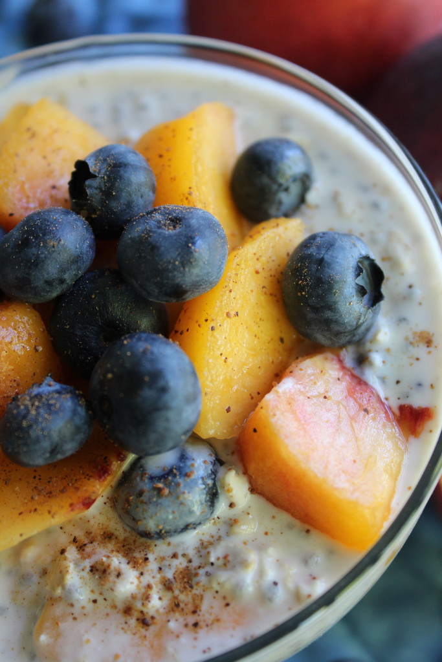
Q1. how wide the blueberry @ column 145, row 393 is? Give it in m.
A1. 0.015m

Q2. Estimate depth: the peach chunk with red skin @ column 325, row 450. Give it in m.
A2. 0.124m

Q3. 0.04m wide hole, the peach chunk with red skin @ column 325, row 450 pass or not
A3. yep

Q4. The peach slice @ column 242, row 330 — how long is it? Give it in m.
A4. 0.030m

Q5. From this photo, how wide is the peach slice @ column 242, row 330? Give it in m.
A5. 0.016m

